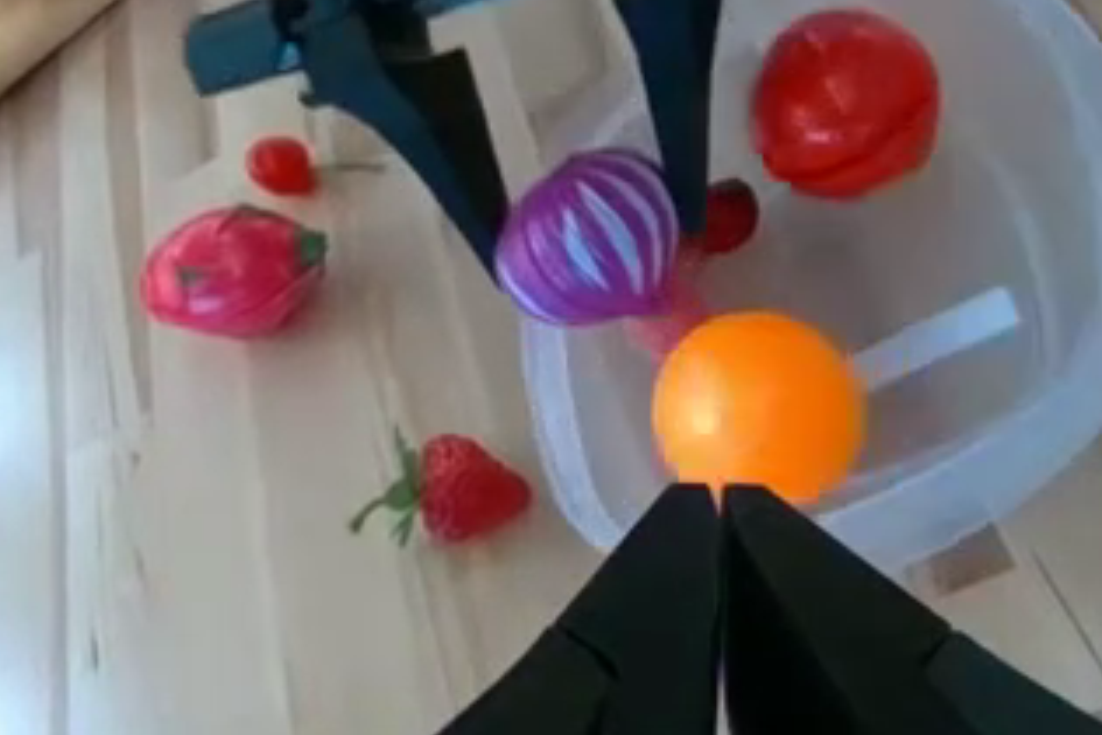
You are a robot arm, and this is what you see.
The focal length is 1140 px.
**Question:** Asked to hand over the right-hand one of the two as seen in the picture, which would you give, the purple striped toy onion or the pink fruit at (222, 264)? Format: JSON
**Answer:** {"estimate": "the purple striped toy onion"}

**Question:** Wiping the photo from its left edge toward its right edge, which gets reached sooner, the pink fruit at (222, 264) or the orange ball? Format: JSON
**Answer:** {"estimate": "the pink fruit"}

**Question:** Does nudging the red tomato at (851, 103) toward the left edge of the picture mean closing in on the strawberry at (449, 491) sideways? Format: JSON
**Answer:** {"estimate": "yes"}

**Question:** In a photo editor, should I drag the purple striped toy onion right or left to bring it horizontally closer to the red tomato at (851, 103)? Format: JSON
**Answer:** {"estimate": "right"}

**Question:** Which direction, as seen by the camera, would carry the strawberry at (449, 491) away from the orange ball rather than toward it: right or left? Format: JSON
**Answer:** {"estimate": "left"}

